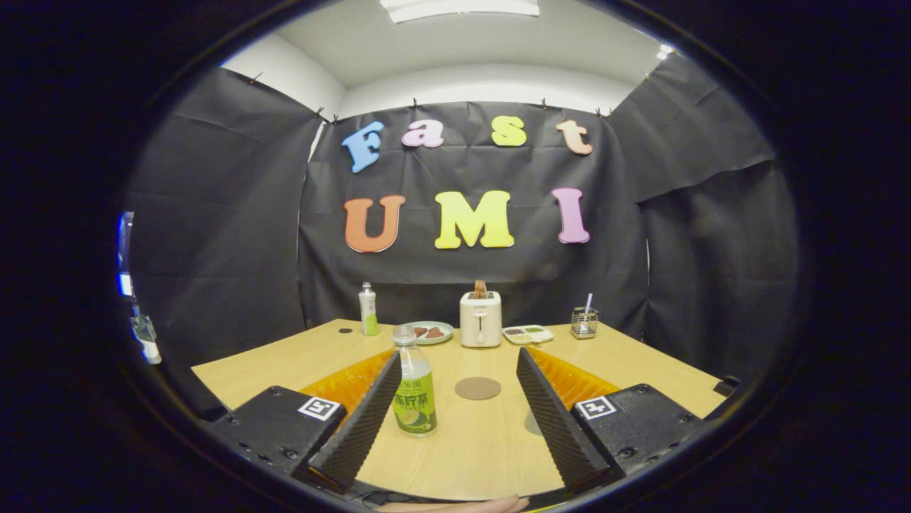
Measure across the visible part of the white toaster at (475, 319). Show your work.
Actual size ≈ 12.3 cm
Opposite edges: (460, 319), (501, 319)
Apparent size = 501 − 460 = 41 px
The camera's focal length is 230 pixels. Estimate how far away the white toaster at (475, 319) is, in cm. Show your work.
Depth = focal length × actual size ÷ apparent size = 230 × 12.3 ÷ 41 = 69.0 cm
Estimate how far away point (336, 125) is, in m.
1.06
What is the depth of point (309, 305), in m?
0.97
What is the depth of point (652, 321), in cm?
77.5
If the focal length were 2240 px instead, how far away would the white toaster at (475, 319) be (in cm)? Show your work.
Depth = focal length × actual size ÷ apparent size = 2240 × 12.3 ÷ 41 = 672.0 cm
